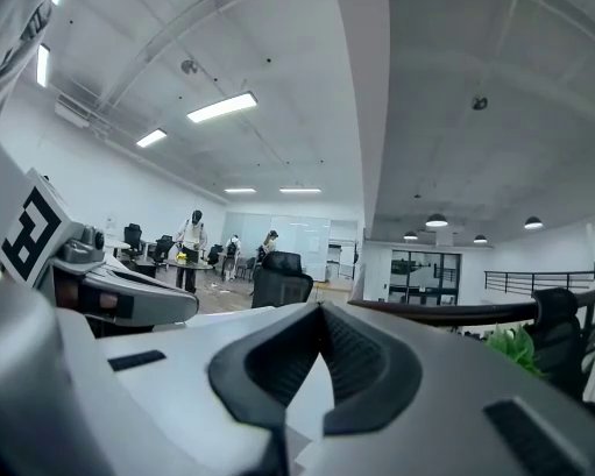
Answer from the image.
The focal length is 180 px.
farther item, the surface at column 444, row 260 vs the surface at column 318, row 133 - The surface at column 444, row 260
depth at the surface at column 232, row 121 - 3.26 meters
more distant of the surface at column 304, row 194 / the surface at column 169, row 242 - The surface at column 304, row 194
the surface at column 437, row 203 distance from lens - 4.64 meters
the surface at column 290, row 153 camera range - 4.30 meters
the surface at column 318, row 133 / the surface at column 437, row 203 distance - 4.54 meters
